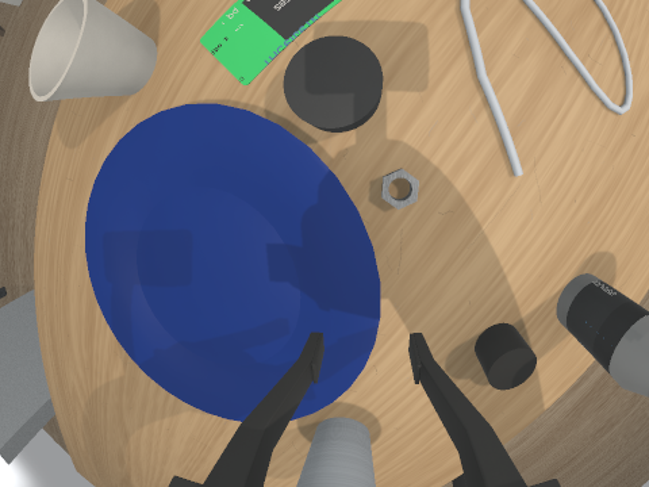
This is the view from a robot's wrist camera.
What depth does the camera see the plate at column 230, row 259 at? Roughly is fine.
Approximately 19 centimetres.
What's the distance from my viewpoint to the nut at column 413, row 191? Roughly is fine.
Approximately 15 centimetres.
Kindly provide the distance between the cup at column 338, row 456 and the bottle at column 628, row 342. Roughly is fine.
Approximately 20 centimetres.
